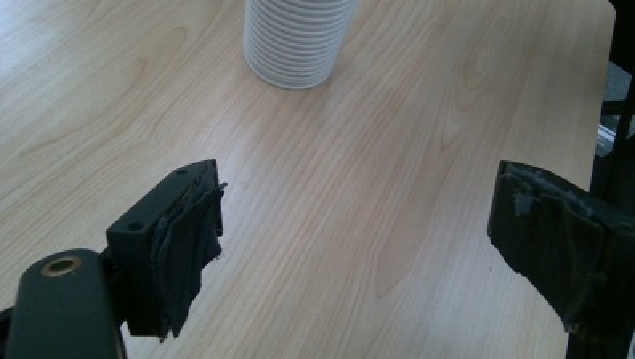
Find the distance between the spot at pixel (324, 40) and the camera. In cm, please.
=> Close to 23 cm.
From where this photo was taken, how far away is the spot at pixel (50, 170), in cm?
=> It's about 20 cm away.
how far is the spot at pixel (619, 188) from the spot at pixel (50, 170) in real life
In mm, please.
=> 453 mm or so.
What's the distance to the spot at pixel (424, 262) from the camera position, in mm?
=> Depth: 230 mm.
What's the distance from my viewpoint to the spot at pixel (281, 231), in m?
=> Close to 0.22 m.
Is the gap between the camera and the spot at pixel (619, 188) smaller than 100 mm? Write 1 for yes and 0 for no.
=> 0
